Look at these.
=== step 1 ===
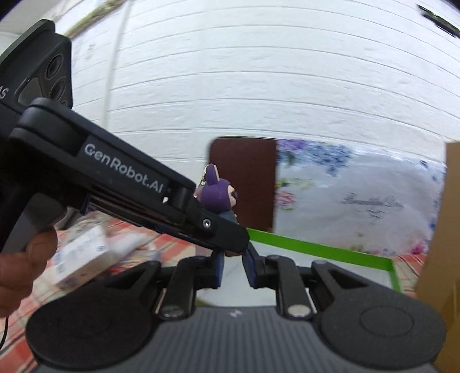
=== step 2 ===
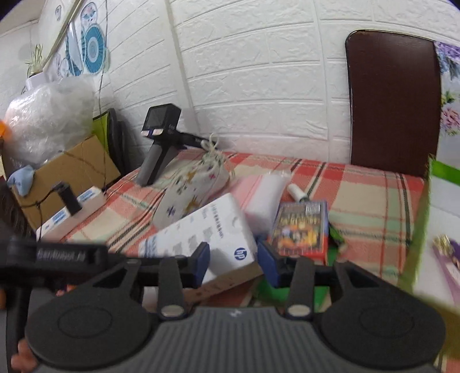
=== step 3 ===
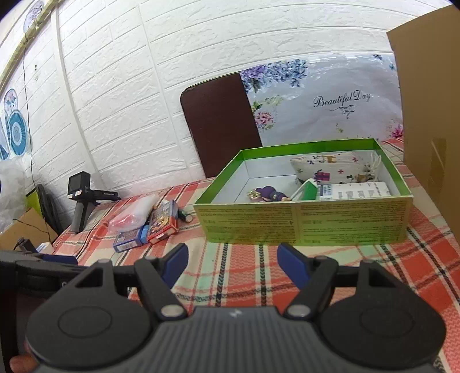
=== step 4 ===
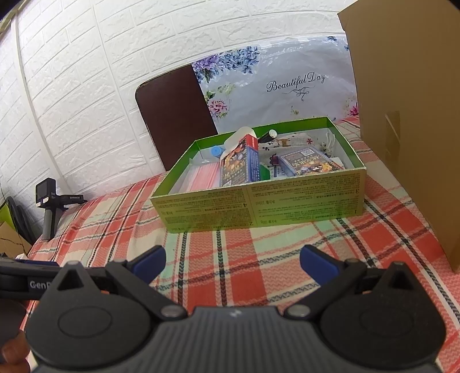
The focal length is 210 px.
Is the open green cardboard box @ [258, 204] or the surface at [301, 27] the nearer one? The open green cardboard box @ [258, 204].
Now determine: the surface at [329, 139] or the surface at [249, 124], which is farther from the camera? The surface at [249, 124].
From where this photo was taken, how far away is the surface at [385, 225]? 0.20 m.
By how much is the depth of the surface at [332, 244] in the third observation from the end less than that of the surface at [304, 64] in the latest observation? 0.24 m.
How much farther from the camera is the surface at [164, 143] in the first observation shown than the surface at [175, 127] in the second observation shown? 0.10 m.
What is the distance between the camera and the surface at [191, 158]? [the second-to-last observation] 0.58 m.
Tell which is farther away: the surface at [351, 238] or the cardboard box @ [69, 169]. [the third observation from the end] The cardboard box @ [69, 169].
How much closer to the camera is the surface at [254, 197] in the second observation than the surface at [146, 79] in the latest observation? 0.21 m.
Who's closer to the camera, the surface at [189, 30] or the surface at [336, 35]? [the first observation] The surface at [336, 35].
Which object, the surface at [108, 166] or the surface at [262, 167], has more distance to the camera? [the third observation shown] The surface at [108, 166].
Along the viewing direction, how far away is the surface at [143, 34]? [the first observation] 0.46 m.
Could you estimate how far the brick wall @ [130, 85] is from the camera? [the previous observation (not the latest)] 0.48 m.
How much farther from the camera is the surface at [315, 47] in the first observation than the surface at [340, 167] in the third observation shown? 0.10 m.
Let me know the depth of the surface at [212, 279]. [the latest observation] 0.22 m.
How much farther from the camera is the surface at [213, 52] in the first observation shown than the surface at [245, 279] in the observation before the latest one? 0.21 m.
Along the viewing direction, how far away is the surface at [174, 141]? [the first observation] 0.51 m.
